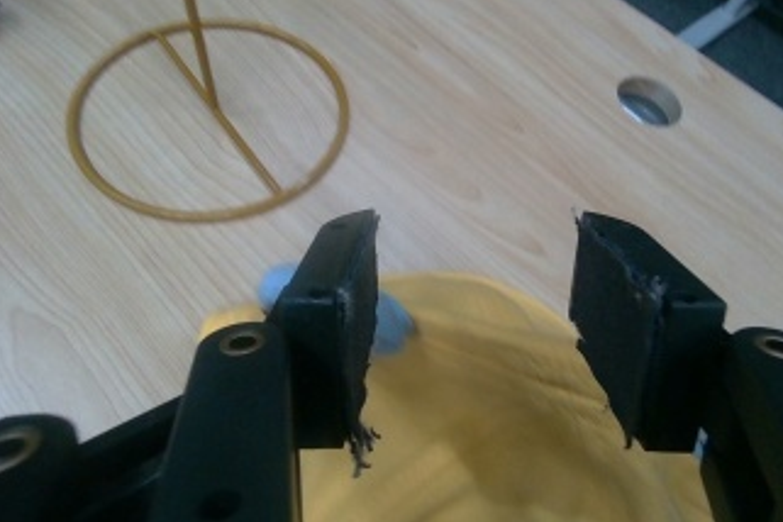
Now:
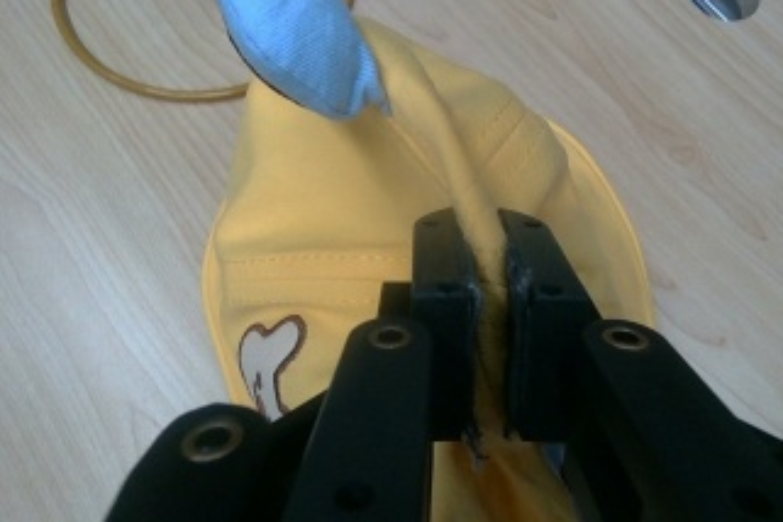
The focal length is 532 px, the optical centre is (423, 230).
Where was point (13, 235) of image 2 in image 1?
[34, 363]
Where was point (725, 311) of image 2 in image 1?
hidden
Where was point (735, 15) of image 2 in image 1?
[665, 122]
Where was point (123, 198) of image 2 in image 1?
[147, 318]
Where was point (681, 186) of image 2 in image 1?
hidden
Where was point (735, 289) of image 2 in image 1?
hidden
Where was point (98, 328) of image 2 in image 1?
hidden
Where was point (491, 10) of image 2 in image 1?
[468, 128]
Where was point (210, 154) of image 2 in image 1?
[230, 269]
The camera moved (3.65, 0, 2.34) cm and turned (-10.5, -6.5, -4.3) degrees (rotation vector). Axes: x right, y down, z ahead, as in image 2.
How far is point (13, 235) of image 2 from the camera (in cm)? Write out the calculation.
Same point in image 1: (34, 363)
Lens distortion: small
Corrected for the turn = (34, 363) rotated by (10.5, 6.5, 4.3) degrees = (123, 233)
Disparity in x = 123 - 13 = 110 px
Pixels from centre = 123 - 423 = -300 px
Depth = (focal length * move right - pixels from centre * move ahead) / disparity = (532 * 3.65 - (-300) * 2.34) / 110 = (1941.8 - (-702)) / 110 = 2643.8 / 110 = 24.0 cm
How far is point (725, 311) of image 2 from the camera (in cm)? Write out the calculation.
Same point in image 1: hidden, so can't triangulate
Depth ~ 25.4 cm
